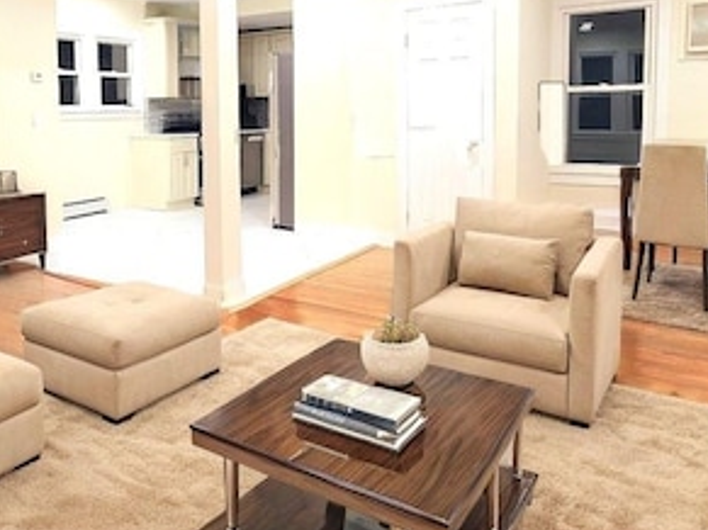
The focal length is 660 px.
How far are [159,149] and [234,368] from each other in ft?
16.1

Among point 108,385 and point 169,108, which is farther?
point 169,108

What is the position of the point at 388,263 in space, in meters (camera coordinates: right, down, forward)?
(0.22, -0.05, 5.58)

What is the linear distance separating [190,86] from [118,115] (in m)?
1.61

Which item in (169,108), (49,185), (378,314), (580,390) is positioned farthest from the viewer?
(169,108)

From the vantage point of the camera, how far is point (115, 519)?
7.05 ft

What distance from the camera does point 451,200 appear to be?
6.11m

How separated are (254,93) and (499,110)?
15.1ft

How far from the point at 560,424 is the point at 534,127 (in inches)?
150

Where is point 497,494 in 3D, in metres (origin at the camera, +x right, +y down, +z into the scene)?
(0.36, 0.62, 2.19)

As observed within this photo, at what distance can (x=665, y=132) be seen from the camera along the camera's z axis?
661 cm

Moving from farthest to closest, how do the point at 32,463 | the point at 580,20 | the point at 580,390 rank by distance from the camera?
1. the point at 580,20
2. the point at 580,390
3. the point at 32,463

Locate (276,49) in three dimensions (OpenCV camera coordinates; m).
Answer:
(-1.09, -3.05, 9.07)

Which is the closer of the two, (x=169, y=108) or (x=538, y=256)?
(x=538, y=256)

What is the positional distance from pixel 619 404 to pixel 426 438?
1544mm

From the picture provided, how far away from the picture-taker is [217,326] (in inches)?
124

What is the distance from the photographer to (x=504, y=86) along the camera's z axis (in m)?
5.70

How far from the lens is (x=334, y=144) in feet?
21.7

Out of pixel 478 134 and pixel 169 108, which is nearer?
pixel 478 134

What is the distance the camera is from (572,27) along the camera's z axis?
678cm

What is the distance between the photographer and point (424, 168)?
6190 mm

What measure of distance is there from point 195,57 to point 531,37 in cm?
457

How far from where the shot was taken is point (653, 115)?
6.65 meters
